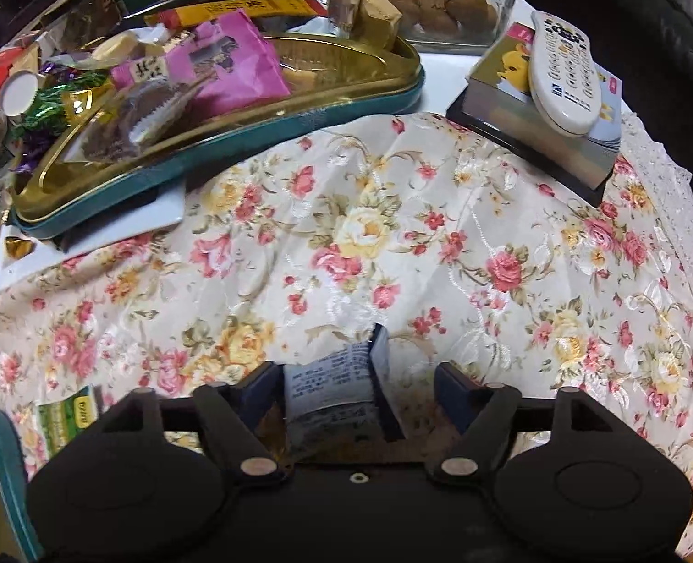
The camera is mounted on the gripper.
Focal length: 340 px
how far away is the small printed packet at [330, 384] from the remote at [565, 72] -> 212 millimeters
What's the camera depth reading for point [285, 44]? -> 175 millimeters
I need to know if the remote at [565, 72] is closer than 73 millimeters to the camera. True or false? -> False
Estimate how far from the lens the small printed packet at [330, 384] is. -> 123 millimeters
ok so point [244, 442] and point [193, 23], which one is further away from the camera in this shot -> Point [193, 23]
